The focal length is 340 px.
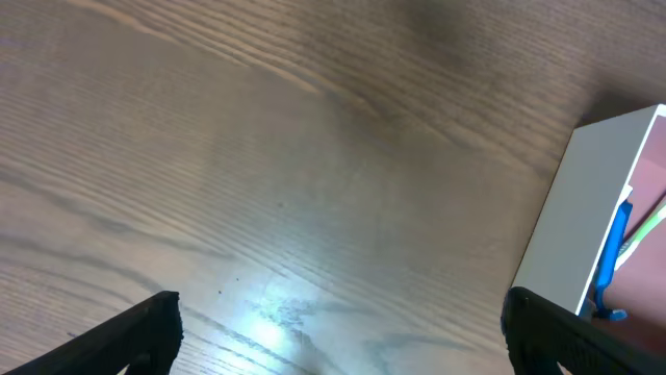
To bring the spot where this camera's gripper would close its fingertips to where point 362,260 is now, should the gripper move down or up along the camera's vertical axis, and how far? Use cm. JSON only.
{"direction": "down", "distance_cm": 3.8}

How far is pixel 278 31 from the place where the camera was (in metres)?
0.336

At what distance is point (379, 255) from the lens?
332 millimetres

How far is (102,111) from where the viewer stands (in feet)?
1.095

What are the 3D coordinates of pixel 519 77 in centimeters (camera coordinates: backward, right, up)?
(-33.5, 18.5, 11.1)

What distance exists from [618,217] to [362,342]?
27.3cm

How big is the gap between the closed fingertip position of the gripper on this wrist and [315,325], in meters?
0.257

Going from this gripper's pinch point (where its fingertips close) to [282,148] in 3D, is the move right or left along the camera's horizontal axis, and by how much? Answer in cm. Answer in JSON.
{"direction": "left", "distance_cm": 5.0}

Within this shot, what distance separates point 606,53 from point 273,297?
412 millimetres

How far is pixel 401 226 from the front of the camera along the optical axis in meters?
0.333

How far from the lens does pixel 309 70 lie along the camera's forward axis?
0.335m

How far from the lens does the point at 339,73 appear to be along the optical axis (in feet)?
1.100

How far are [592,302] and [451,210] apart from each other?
16.5 cm

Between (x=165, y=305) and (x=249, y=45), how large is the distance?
0.304 m

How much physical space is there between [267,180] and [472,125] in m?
0.210

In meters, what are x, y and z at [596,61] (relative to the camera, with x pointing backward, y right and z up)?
(-0.336, 0.264, 0.127)

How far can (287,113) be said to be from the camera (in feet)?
1.097

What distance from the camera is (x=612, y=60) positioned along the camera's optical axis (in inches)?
13.24

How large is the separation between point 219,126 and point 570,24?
14.47 inches

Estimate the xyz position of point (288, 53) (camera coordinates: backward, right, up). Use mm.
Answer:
(-335, -46, 134)

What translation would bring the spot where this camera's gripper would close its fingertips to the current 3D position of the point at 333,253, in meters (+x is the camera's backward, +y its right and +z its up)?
(-0.237, 0.000, -0.030)

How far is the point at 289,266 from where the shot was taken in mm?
332
